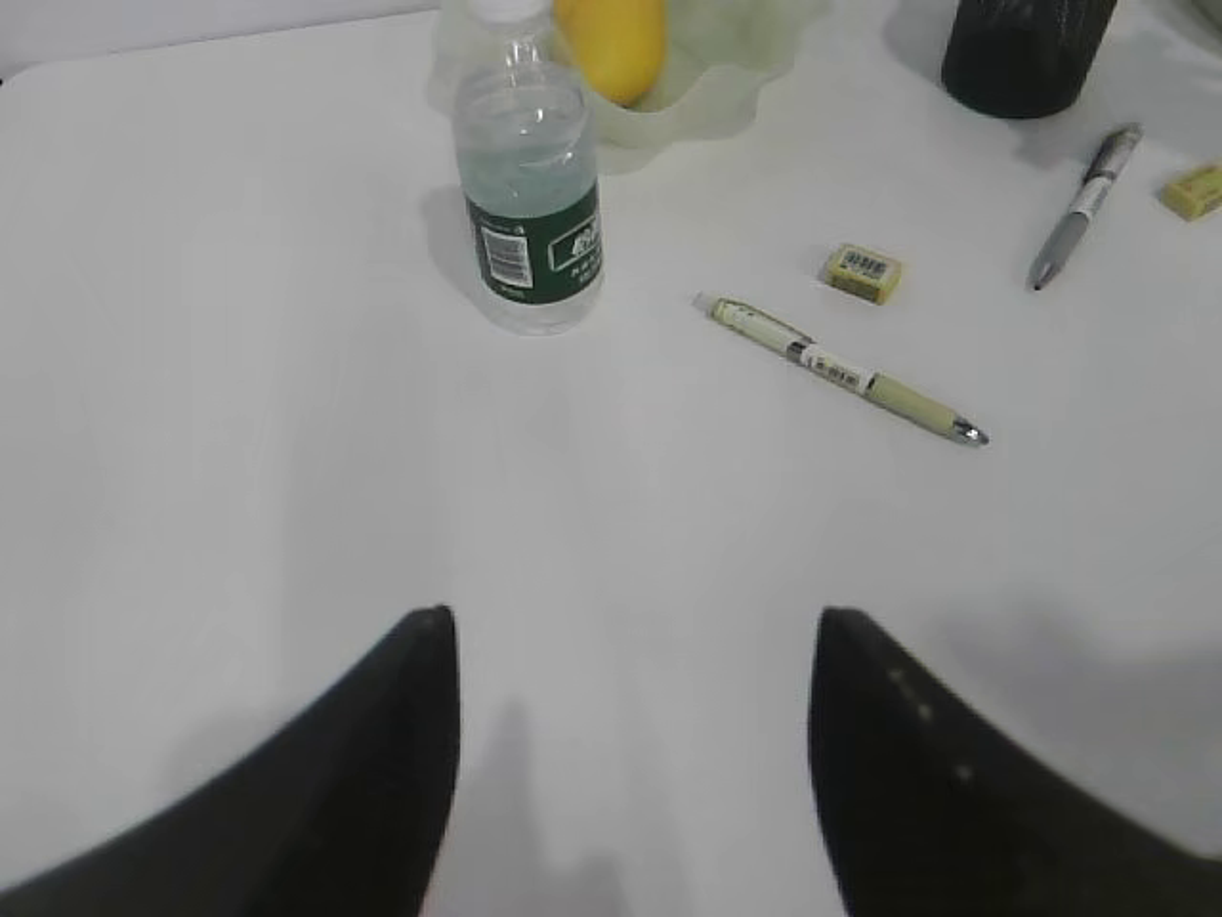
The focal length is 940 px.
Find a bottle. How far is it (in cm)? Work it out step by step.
Location: (524, 128)
Endpoints: (460, 172), (595, 158)
Size in pixels = √((595 − 460)² + (172 − 158)²) = 136 px
Actual size ≈ 5.6 cm
Depth = focal length × actual size / size in pixels = 940 × 5.6 / 136 = 38.7 cm
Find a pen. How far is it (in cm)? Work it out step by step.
Location: (732, 314)
Endpoints: (700, 296), (984, 444)
Size in pixels = √((984 − 700)² + (444 − 296)²) = 320 px
Actual size ≈ 14.9 cm
Depth = focal length × actual size / size in pixels = 940 × 14.9 / 320 = 43.8 cm
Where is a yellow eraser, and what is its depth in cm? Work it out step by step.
Location: (860, 272)
Endpoints: (832, 260), (896, 286)
Size in pixels = √((896 − 832)² + (286 − 260)²) = 69 px
Actual size ≈ 3.3 cm
Depth = focal length × actual size / size in pixels = 940 × 3.3 / 69 = 45.0 cm
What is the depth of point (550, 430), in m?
0.42
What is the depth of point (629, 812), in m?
0.33
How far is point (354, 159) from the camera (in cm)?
53.7
